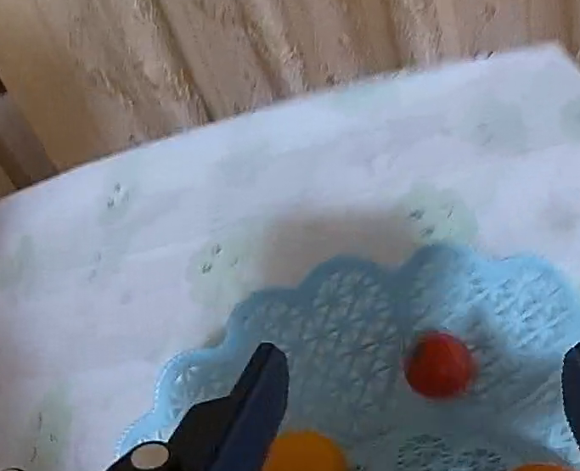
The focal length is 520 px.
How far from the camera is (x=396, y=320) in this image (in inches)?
8.25

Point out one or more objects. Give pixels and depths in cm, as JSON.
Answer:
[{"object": "red tomato", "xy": [440, 363], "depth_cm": 19.3}, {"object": "blue basket", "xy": [342, 311], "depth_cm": 21.3}]

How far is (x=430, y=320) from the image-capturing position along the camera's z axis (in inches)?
8.12

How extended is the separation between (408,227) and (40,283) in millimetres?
295

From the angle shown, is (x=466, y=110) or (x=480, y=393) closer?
(x=480, y=393)

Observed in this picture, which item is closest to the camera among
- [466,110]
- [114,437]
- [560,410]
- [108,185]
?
[560,410]

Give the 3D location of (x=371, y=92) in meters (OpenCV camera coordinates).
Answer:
(0.062, -0.113, 0.399)

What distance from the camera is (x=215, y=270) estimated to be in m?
0.33

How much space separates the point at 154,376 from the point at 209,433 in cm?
21.0

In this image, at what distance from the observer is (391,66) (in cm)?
62.0

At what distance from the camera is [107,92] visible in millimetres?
673

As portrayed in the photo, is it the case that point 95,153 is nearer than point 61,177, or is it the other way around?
point 61,177

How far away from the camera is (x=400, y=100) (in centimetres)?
37.9

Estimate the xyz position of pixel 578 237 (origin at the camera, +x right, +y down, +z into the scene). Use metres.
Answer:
(0.149, 0.001, 0.242)

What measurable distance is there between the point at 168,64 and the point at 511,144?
0.40 meters

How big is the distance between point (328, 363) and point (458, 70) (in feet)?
0.90

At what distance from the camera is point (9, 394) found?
319 millimetres

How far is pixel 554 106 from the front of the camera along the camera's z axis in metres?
0.32
